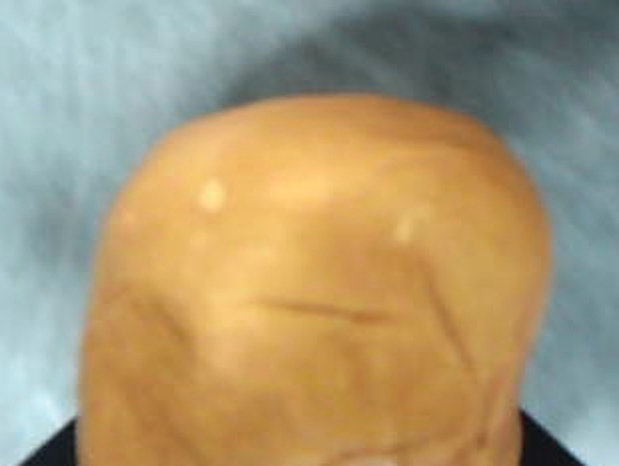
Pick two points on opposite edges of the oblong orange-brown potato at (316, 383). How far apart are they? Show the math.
Real size ≈ 4.2 cm
Endpoints: (80, 383), (520, 383)
Size in pixels = 520 - 80 = 440 px
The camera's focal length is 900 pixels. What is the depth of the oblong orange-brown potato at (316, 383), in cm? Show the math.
Distance = focal length * real size / size in pixels = 900 * 4.2 / 440 = 8.6 cm
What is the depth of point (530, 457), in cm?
9.6
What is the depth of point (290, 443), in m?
0.077
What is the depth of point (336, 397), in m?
0.077
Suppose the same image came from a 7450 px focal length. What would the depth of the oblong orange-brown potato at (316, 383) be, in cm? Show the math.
Distance = focal length * real size / size in pixels = 7450 * 4.2 / 440 = 71.1 cm
